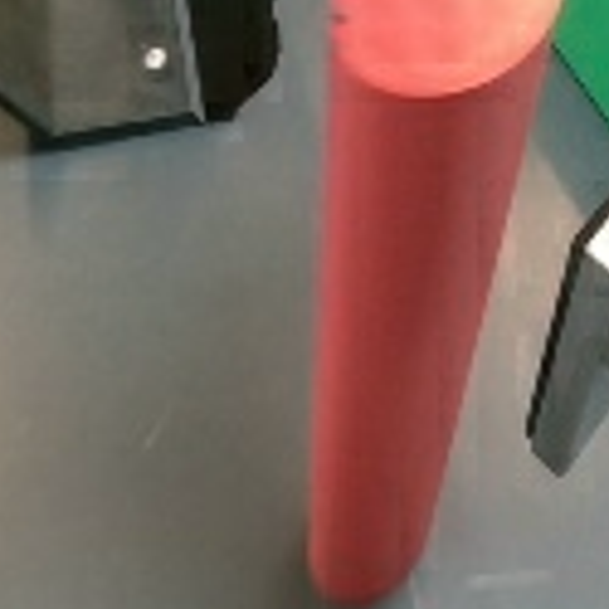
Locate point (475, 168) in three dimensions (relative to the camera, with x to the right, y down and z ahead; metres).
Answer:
(0.029, -0.017, 0.129)

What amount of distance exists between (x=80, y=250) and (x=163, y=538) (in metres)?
0.10

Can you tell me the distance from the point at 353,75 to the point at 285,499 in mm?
153

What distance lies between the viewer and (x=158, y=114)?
0.34 m

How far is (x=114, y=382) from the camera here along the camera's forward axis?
0.903 feet

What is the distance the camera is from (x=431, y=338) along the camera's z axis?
156 millimetres

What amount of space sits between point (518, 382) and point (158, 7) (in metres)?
0.22

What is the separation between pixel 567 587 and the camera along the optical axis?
23.9 centimetres

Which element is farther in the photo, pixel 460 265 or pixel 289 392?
pixel 289 392

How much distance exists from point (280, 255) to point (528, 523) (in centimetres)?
12.4

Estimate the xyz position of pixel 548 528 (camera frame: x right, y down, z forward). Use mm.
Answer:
(82, 57, 249)

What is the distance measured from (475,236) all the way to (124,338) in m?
0.17

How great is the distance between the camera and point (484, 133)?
0.12 meters

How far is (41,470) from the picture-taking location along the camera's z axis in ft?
0.84

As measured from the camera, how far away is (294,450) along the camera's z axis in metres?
0.26

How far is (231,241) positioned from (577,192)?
0.493ft

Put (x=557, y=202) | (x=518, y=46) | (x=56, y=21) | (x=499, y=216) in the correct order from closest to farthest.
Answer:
(x=518, y=46) < (x=499, y=216) < (x=557, y=202) < (x=56, y=21)

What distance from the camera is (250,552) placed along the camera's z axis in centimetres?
24.4

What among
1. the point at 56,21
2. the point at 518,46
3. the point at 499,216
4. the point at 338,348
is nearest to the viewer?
the point at 518,46

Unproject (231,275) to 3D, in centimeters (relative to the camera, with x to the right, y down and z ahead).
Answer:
(-2.8, -0.8, 30.0)

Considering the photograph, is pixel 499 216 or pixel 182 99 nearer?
pixel 499 216

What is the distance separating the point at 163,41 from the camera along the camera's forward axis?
35.9cm
